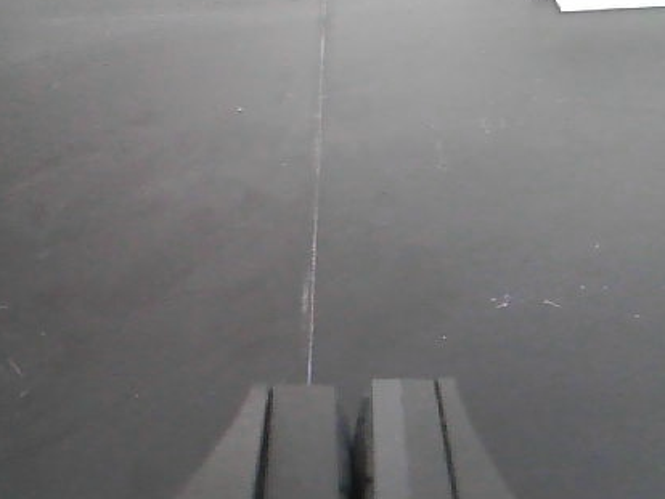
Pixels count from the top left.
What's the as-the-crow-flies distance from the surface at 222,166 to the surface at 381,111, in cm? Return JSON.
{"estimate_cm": 10.8}
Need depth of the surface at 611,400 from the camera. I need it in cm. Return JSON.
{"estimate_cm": 29.3}
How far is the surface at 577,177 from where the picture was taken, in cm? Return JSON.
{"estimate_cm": 41.4}
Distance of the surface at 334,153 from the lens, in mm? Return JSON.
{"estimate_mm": 450}
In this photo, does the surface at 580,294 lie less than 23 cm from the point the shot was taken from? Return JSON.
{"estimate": false}
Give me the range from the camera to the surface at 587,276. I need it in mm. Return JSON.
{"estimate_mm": 349}
